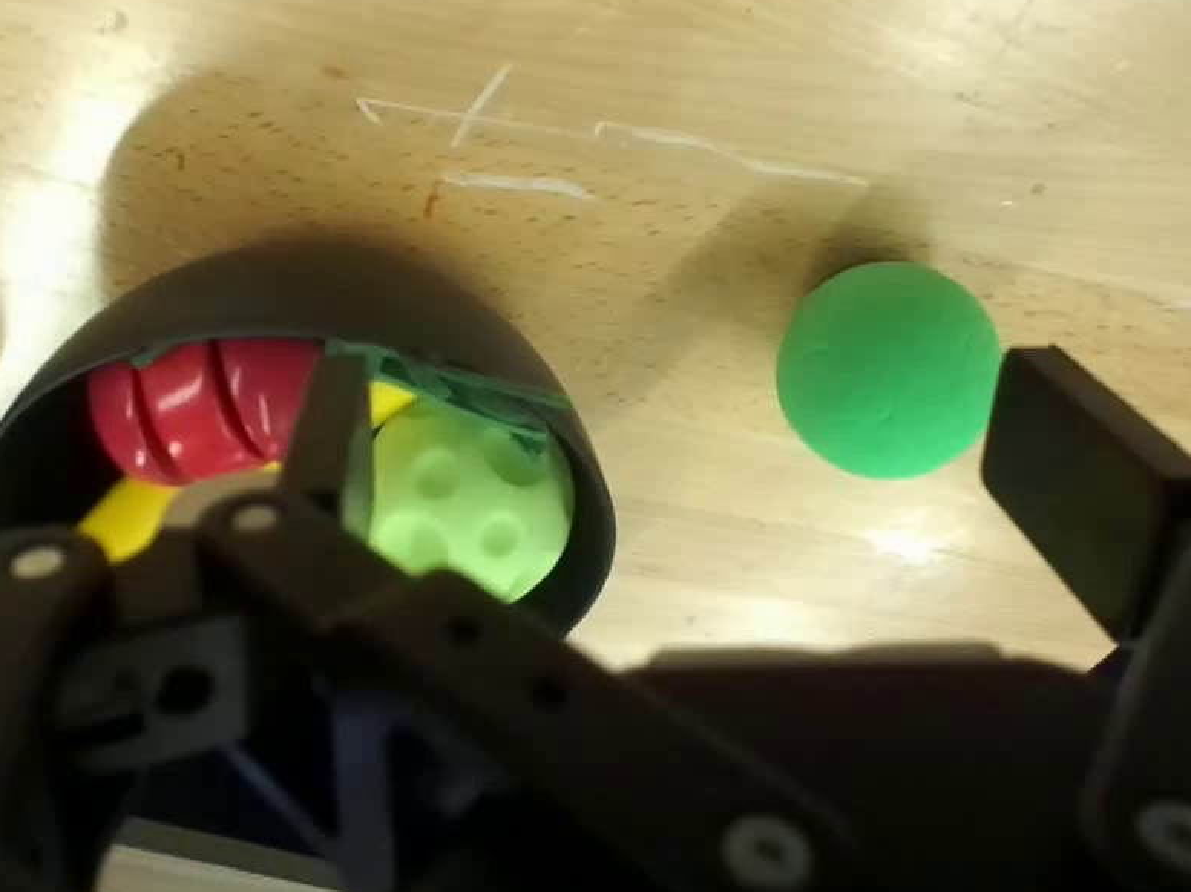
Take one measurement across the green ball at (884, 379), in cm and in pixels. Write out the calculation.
Actual size: about 5.9 cm
Endpoints: (867, 477), (906, 263)
Apparent size = sqrt((906 - 867)^2 + (477 - 263)^2) = 218 px
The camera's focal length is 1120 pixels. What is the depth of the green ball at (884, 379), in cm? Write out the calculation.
Depth = focal length * actual size / apparent size = 1120 * 5.9 / 218 = 30.3 cm
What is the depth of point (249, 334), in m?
0.255
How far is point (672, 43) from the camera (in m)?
0.275
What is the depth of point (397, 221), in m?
0.310
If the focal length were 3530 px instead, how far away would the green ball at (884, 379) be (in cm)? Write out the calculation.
Depth = focal length * actual size / apparent size = 3530 * 5.9 / 218 = 95.5 cm
